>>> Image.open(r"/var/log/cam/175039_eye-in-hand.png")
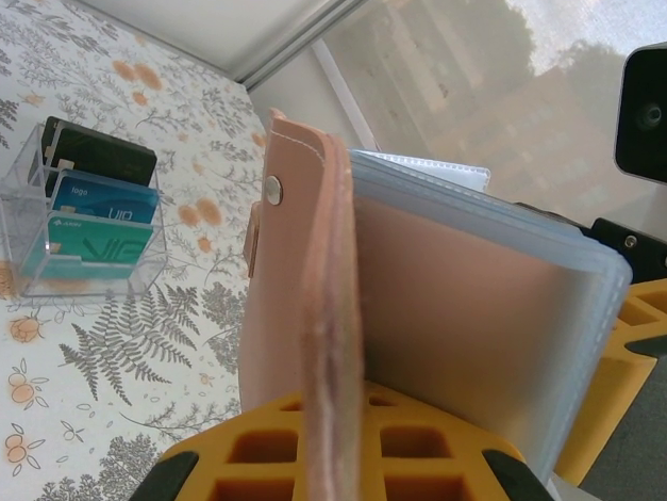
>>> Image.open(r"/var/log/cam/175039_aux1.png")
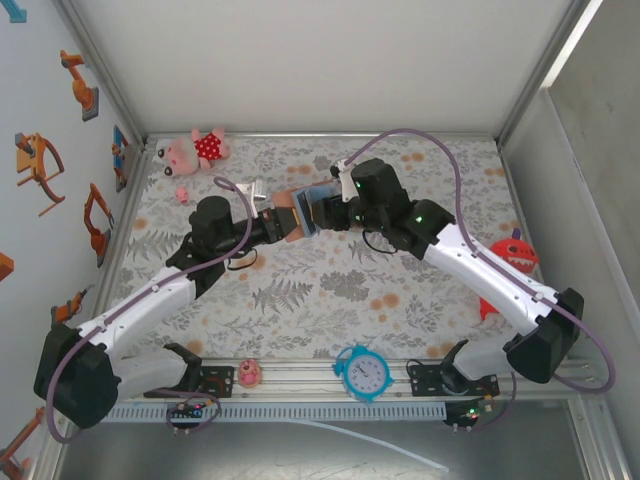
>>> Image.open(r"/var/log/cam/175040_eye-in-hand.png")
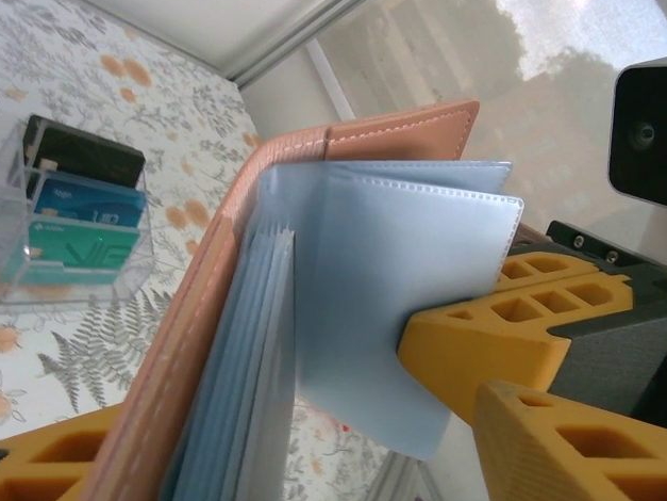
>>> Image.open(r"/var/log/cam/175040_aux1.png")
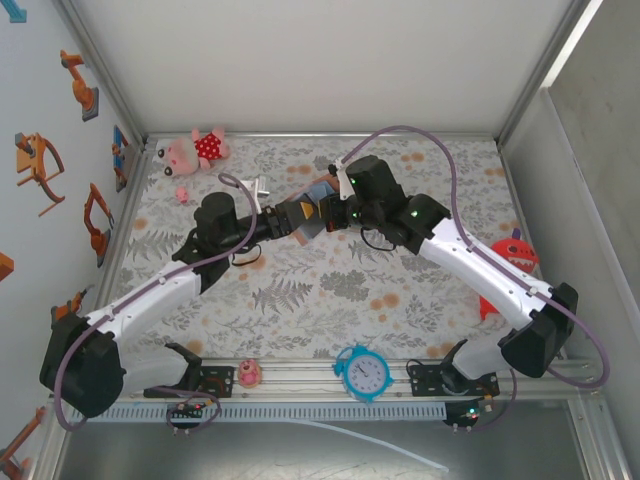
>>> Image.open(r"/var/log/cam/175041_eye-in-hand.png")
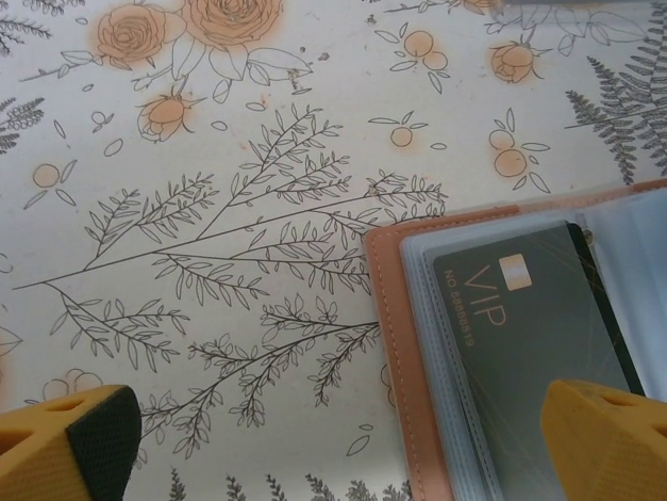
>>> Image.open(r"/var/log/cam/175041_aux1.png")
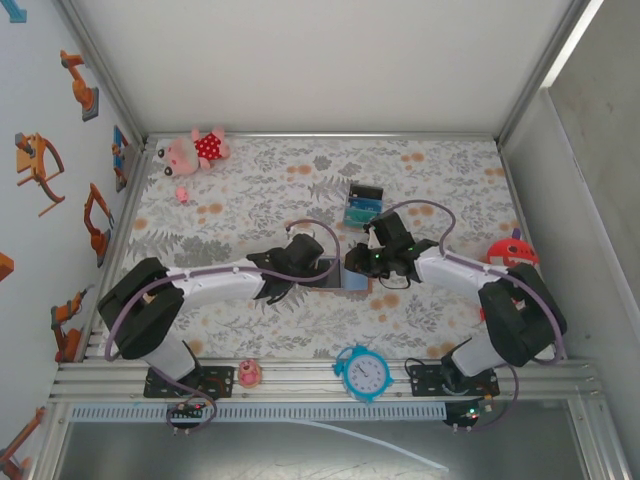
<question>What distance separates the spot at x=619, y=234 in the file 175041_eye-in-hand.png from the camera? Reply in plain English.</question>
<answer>Depth: 15.3 centimetres.</answer>
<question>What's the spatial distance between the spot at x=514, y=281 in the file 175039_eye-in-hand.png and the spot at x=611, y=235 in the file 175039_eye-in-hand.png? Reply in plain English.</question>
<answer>Roughly 11.0 centimetres in a straight line.</answer>
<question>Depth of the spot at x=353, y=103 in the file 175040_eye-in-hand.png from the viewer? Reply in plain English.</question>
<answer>That's 78.3 centimetres.</answer>
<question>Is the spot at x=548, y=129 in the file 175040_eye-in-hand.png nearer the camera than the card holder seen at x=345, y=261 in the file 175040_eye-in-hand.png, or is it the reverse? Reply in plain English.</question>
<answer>It's the card holder seen at x=345, y=261 in the file 175040_eye-in-hand.png.</answer>
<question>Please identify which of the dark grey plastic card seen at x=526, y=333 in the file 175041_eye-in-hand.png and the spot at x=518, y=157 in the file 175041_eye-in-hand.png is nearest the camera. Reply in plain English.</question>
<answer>The dark grey plastic card seen at x=526, y=333 in the file 175041_eye-in-hand.png is closest.</answer>
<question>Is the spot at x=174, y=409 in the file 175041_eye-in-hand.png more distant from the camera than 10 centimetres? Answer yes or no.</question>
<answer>Yes.</answer>
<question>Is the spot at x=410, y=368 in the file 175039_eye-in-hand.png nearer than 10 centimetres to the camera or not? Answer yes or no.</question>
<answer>Yes.</answer>
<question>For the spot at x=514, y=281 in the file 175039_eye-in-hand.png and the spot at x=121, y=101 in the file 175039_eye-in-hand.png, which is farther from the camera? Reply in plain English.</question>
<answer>The spot at x=121, y=101 in the file 175039_eye-in-hand.png is more distant.</answer>
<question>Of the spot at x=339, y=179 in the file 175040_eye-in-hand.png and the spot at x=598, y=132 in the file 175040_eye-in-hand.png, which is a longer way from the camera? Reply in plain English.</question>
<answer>The spot at x=598, y=132 in the file 175040_eye-in-hand.png is further away.</answer>
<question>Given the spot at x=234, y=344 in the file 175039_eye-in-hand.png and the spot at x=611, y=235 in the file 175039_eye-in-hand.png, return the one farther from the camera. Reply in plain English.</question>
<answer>Probably the spot at x=234, y=344 in the file 175039_eye-in-hand.png.</answer>
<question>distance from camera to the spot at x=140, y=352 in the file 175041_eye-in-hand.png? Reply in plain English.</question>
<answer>Looks like 14.1 centimetres.</answer>
